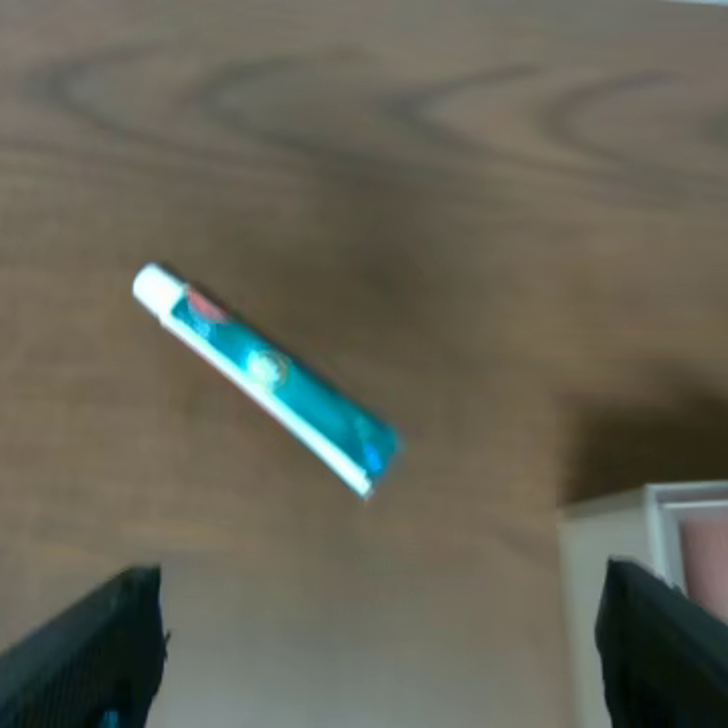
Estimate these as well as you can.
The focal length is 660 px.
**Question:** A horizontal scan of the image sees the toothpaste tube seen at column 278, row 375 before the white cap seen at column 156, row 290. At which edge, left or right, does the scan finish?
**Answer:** left

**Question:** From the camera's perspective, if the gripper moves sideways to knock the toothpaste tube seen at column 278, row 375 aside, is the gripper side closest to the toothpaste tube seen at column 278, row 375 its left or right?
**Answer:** left

